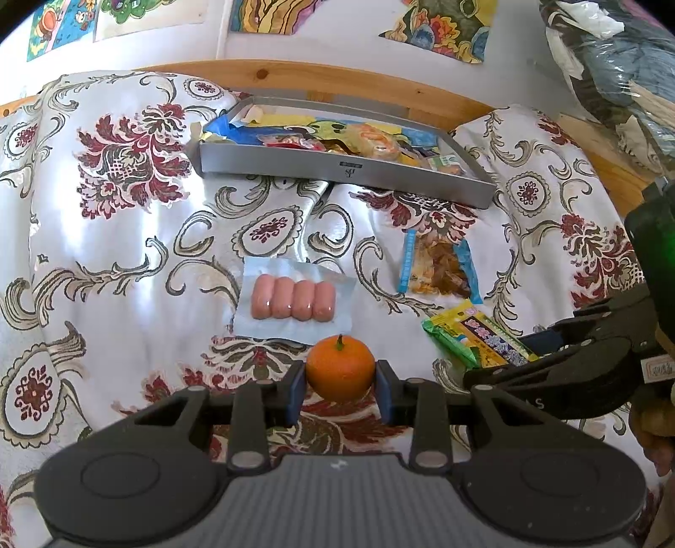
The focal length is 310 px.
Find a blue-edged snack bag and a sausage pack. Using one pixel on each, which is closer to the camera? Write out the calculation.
Blue-edged snack bag: at (437, 265), depth ≈ 29.4 cm
Sausage pack: at (289, 299), depth ≈ 23.5 cm
Compare the depths: 23.5 < 29.4
Closer to the camera: sausage pack
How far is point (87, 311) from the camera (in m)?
0.168
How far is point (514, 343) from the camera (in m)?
0.225
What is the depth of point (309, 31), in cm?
44.3
